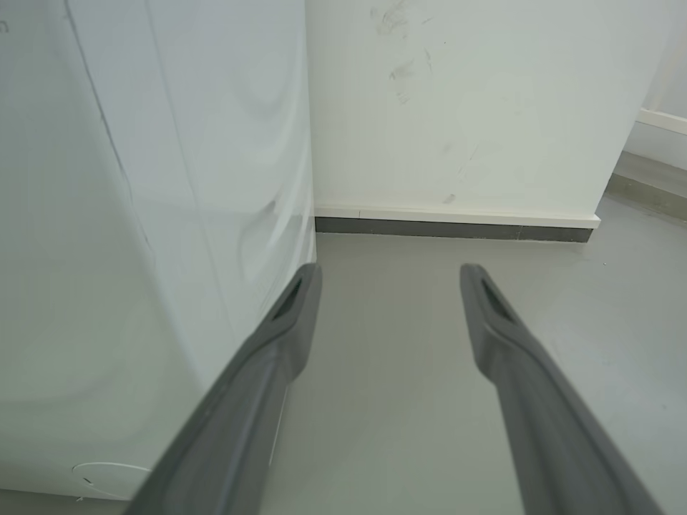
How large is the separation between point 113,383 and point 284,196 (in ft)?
0.933

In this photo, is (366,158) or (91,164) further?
(366,158)

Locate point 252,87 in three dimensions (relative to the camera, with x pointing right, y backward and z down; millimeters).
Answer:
(-79, -316, -149)

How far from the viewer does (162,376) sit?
23.9cm

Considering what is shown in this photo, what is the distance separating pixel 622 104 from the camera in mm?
656

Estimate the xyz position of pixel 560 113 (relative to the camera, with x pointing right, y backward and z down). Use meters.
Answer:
(0.450, -0.679, -0.301)

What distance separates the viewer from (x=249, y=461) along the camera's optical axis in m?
0.063

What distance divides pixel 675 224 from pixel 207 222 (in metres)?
1.243

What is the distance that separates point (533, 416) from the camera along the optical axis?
6.3 cm

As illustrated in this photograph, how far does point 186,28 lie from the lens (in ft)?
0.643

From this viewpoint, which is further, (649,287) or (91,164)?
(649,287)

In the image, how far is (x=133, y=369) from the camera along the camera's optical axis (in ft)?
0.771

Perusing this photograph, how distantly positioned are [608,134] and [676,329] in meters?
0.426

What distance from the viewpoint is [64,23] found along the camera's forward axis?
11.9 centimetres

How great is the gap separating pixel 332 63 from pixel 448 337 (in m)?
0.565

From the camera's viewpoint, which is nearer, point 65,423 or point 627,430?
point 65,423

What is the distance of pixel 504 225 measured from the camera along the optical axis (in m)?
0.832

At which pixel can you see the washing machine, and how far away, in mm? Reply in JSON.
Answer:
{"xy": [108, 214], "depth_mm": 162}
